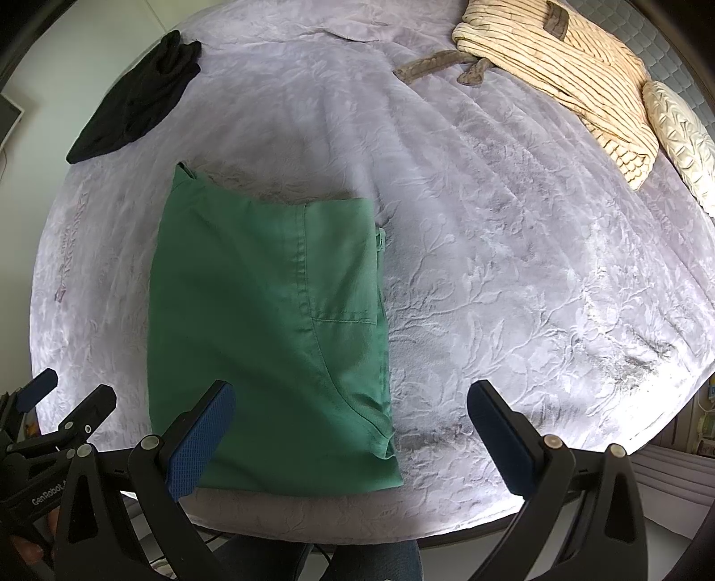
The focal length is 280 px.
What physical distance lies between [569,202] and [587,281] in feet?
0.343

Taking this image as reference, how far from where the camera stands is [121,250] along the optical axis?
0.306 m

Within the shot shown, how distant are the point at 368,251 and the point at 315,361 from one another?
4.15 inches

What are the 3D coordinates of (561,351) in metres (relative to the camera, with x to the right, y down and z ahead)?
(0.219, 0.052, 0.225)

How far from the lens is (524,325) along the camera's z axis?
23.8cm

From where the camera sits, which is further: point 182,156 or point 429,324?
point 182,156

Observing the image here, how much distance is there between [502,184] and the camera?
267mm

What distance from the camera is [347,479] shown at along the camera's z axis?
0.200 m

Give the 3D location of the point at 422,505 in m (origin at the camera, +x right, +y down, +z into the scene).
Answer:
(0.068, 0.199, 0.208)

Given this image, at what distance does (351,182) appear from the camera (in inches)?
11.10

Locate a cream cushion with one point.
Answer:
(679, 143)

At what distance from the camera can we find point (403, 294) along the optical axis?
0.257m

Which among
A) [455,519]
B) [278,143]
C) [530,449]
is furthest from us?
[278,143]

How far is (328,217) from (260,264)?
7.7 cm

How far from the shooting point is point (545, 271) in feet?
0.802

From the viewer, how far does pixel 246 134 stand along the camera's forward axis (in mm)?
313

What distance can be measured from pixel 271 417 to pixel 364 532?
0.158 metres

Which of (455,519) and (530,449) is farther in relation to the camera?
(455,519)

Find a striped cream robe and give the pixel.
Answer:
(563, 72)
